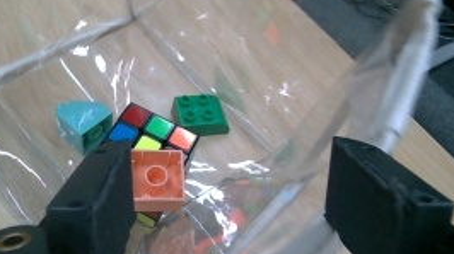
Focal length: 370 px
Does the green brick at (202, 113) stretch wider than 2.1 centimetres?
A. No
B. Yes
B
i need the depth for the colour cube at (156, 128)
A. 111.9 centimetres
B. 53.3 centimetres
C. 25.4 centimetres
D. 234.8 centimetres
C
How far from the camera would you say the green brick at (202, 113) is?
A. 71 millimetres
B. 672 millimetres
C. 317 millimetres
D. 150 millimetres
C
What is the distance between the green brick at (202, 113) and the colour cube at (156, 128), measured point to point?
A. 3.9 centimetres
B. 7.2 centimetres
B
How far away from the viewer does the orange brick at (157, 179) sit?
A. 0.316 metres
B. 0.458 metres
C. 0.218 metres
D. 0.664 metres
C
